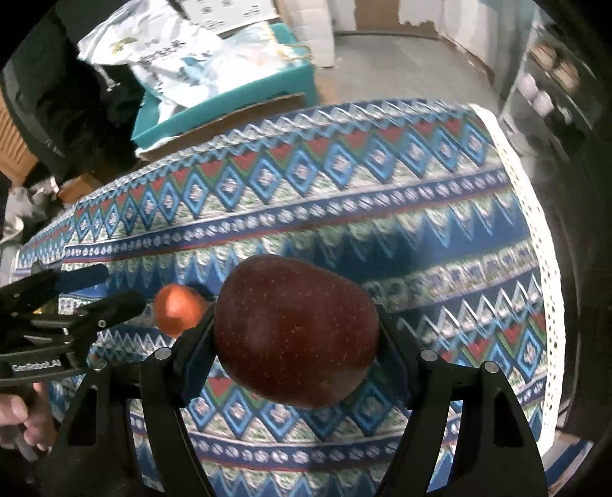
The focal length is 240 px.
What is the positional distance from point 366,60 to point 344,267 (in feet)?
3.771

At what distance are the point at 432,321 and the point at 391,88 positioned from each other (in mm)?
954

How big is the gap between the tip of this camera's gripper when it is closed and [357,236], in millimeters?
89

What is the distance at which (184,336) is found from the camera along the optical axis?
8.2 cm

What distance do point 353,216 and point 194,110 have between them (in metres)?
0.320

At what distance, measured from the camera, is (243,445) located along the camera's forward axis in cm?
14.0

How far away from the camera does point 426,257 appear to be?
16.8 cm

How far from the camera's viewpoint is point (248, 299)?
0.252ft

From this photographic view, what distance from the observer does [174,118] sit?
31.9 centimetres

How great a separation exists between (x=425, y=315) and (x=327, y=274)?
118 millimetres

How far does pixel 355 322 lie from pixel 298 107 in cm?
40.2

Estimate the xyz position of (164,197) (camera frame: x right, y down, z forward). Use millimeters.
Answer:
(-143, -54, 225)

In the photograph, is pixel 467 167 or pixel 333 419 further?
pixel 467 167

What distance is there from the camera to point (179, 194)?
221mm

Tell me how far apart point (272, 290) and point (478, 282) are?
0.550 feet

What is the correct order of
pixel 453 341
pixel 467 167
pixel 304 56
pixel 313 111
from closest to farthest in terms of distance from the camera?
1. pixel 453 341
2. pixel 467 167
3. pixel 313 111
4. pixel 304 56

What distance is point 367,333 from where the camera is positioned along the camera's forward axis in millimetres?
78

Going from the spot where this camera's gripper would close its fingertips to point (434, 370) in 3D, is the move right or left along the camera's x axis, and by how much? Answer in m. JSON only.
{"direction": "right", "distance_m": 0.045}

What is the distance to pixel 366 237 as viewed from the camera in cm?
18.6

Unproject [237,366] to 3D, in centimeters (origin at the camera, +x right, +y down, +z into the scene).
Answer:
(-2.1, 4.2, 7.5)

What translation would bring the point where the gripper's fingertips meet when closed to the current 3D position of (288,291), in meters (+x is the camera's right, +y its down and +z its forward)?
(-0.003, -0.022, -0.055)

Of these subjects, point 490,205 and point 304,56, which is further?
point 304,56

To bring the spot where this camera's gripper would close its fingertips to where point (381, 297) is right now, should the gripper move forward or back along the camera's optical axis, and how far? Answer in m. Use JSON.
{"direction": "forward", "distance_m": 0.040}

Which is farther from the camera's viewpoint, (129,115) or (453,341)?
(129,115)

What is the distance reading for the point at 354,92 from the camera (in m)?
0.754

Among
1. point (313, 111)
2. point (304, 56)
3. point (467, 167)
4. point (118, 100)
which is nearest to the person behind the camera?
point (467, 167)

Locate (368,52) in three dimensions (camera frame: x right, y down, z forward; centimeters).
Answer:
(37.0, -99.5, 85.6)
